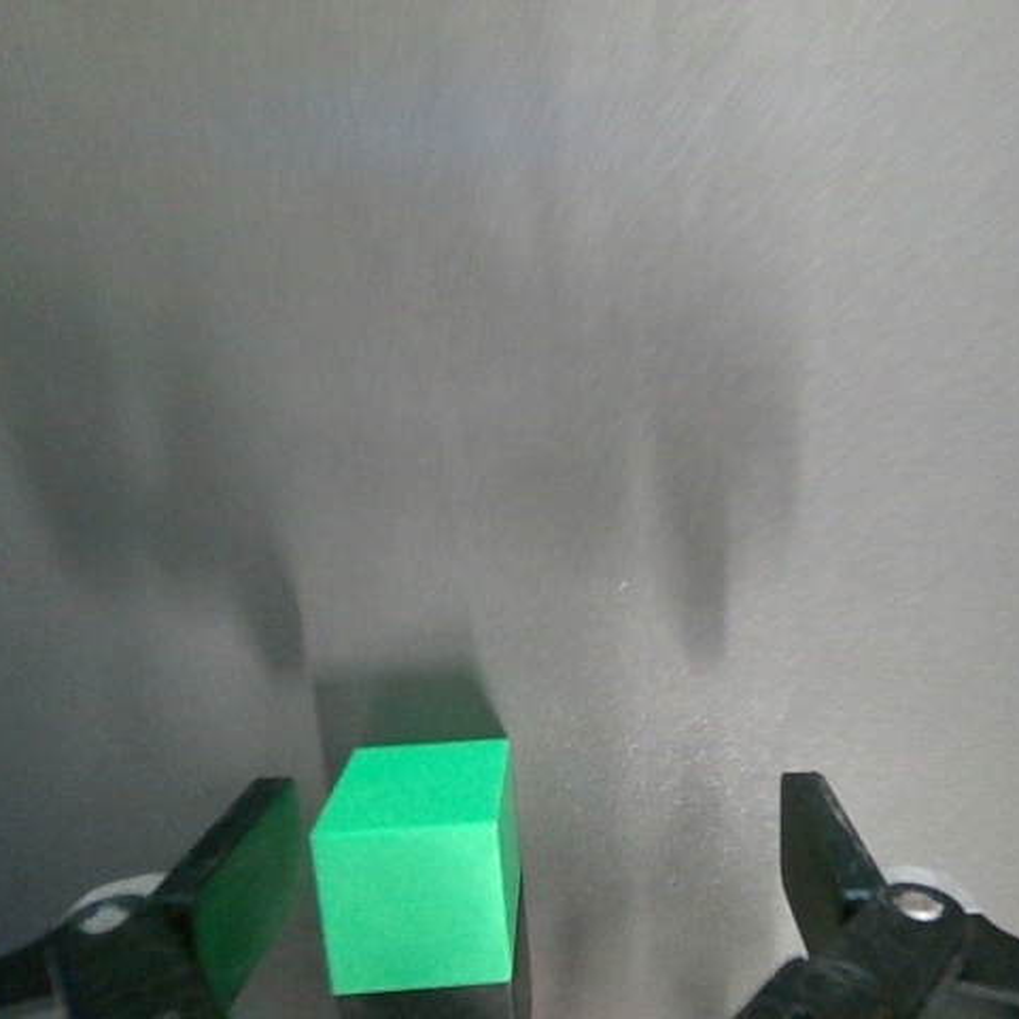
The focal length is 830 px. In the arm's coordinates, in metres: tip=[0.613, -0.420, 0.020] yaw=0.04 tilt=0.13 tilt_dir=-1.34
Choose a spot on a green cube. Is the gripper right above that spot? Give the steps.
Green cube: pixel (421, 865)
Spot straight below the gripper: (546, 769)
Offset right in the picture ≈ -0.020 m
Offset up in the picture ≈ 0.006 m (as if seen from straight overhead; perspective puts the point's pixel below the landing spot)
Picture right, in the arm's axes = (cos(yaw), sin(yaw)) = (cos(0.04), sin(0.04)) = (0.999, 0.040)
Picture up, in the arm's axes = (-sin(yaw), cos(yaw)) = (-0.040, 0.999)
Move = offset right * picture right + offset up * picture up = -0.020 * (0.999, 0.040) + 0.006 * (-0.040, 0.999) = (-0.020, 0.005) m
Goal = tip + move = (0.613, -0.420) + (-0.020, 0.005) = (0.593, -0.415) m
Distance to move = sqrt((-0.020)^2 + 0.005^2) = 0.021 m
Lined up (within 0.02 m)? 0.021 >= 0.02, so no
